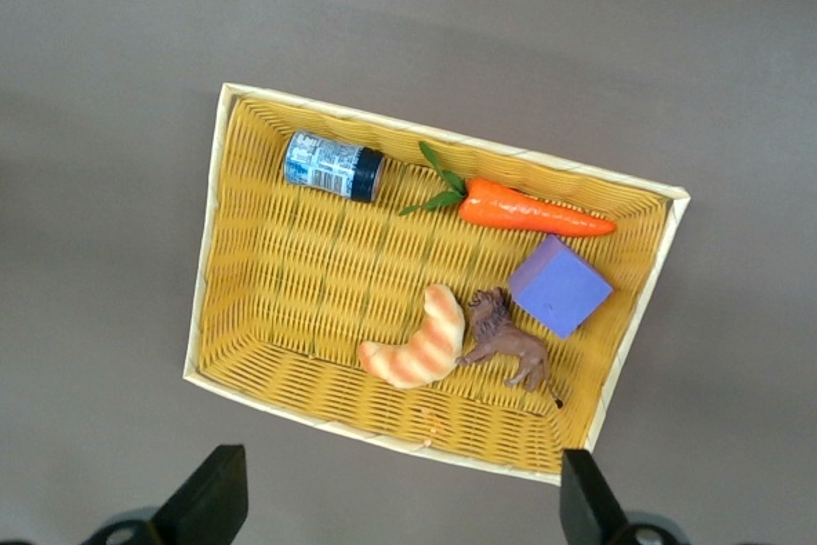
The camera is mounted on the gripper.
Where is the purple block relative to my fingertips, in my own frame? Use a full sentence. Your fingertips get to the purple block if you move the hand 0.108m right, 0.008m up and 0.290m forward.
What direction, left or right, puts the gripper in line with the yellow basket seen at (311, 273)? Use a full sentence. The side of the gripper that the yellow basket is on is the left.
From the tips of the fingers, how far forward along the approach axis is the croissant? Use a full sentence. The fingertips would draw level with the croissant after a forward move of 0.340m.
